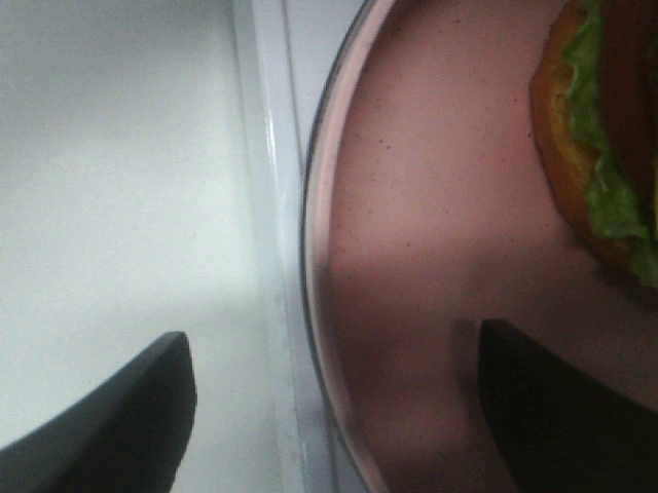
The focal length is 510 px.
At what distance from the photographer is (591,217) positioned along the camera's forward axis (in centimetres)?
12.9

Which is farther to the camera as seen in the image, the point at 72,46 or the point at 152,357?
the point at 72,46

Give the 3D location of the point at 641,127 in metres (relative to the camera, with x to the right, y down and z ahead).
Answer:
(0.067, -0.021, 0.111)

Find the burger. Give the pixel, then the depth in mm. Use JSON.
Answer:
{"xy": [596, 154], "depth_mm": 125}

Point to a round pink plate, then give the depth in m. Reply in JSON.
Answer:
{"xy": [432, 205], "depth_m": 0.143}

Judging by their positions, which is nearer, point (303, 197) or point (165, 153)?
point (303, 197)

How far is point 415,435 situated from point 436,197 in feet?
0.211

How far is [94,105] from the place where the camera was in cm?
16.7

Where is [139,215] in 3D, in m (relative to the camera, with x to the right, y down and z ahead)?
(-0.063, -0.004, 0.170)

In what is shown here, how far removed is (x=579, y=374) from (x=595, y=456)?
0.069ft

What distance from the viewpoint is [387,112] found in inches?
5.43

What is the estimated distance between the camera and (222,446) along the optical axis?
0.576ft

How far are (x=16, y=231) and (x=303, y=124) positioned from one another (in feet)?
0.313

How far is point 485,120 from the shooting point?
14.8cm

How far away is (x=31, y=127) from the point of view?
162 mm

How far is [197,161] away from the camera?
0.578 ft

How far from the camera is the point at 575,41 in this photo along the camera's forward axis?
0.407 feet

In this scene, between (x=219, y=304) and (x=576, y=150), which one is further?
(x=219, y=304)

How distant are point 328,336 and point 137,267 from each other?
0.084 m
